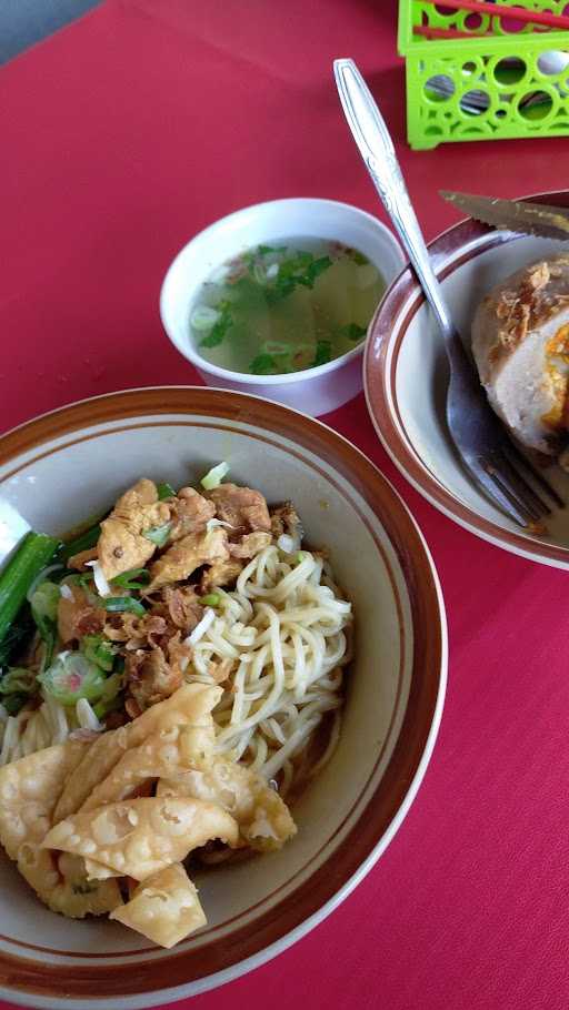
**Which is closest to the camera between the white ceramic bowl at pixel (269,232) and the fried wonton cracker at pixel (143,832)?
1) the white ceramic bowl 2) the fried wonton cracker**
2

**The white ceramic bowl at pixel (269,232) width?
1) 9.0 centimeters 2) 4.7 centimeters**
1

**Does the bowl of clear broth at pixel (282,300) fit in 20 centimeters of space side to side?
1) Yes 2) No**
1

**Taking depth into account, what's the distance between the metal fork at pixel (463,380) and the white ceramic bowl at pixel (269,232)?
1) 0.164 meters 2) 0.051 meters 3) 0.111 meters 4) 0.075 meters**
3

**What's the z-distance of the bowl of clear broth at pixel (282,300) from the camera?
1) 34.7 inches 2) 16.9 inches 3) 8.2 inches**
2

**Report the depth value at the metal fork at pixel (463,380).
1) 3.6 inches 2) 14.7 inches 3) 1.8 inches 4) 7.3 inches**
2

